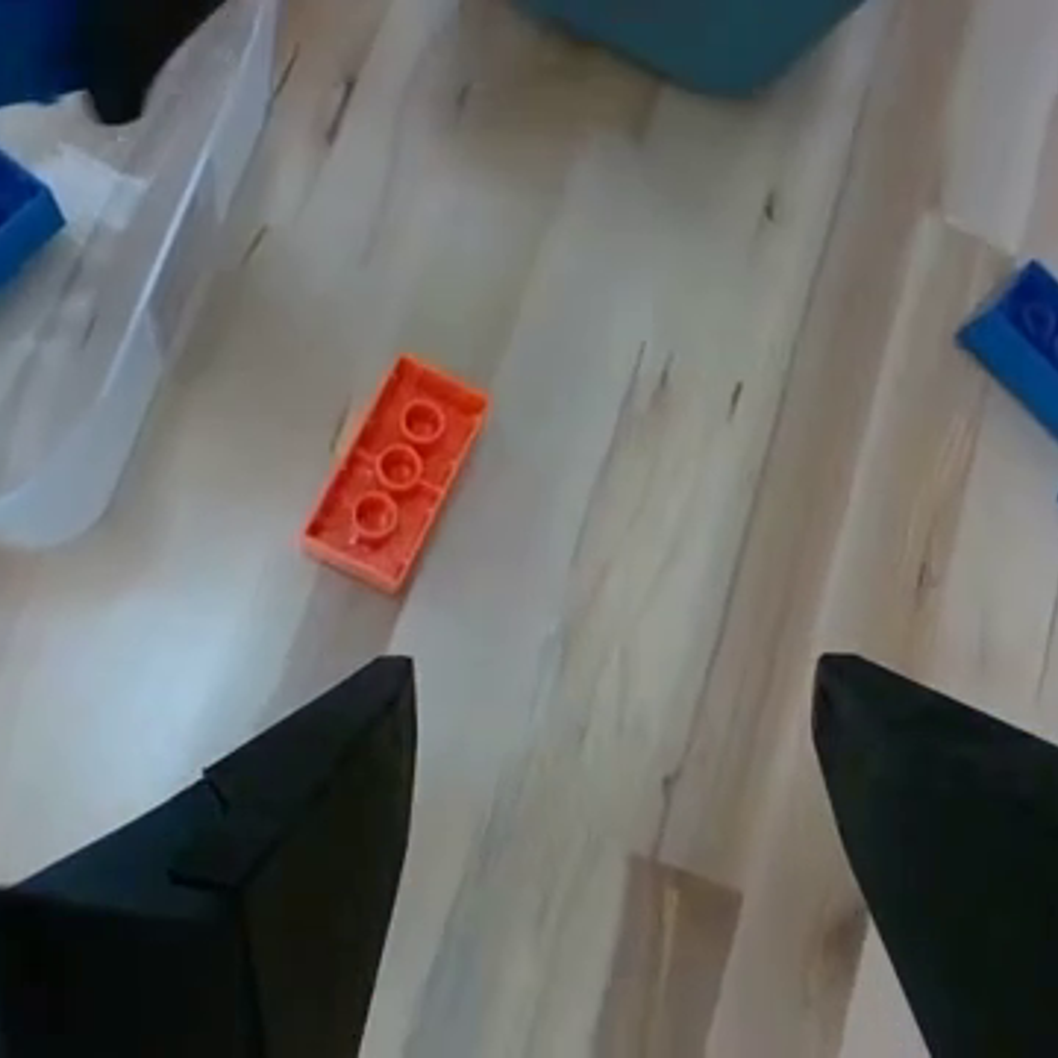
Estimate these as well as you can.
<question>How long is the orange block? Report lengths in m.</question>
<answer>I make the orange block about 0.067 meters.</answer>
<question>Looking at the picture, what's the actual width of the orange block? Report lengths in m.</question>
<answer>Just about 0.031 meters.</answer>
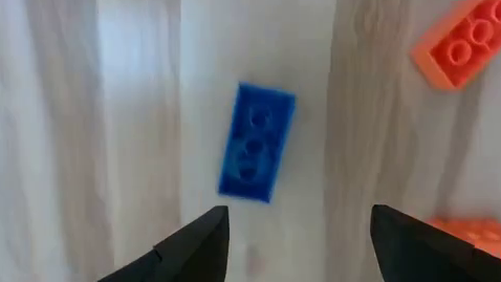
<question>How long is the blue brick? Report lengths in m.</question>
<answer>I make the blue brick about 0.063 meters.</answer>
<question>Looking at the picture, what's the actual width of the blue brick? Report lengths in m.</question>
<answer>Just about 0.031 meters.</answer>
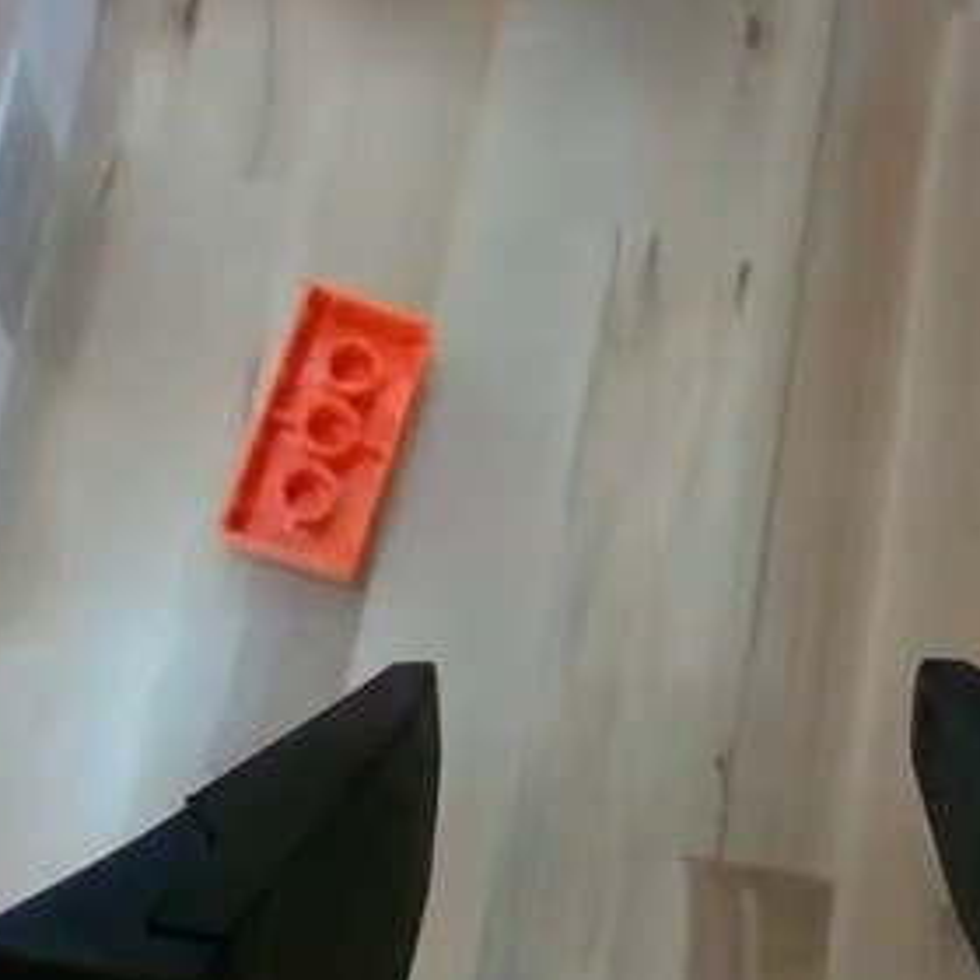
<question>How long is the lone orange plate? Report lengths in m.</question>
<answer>I make the lone orange plate about 0.066 meters.</answer>
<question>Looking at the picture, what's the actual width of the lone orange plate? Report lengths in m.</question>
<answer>Just about 0.033 meters.</answer>
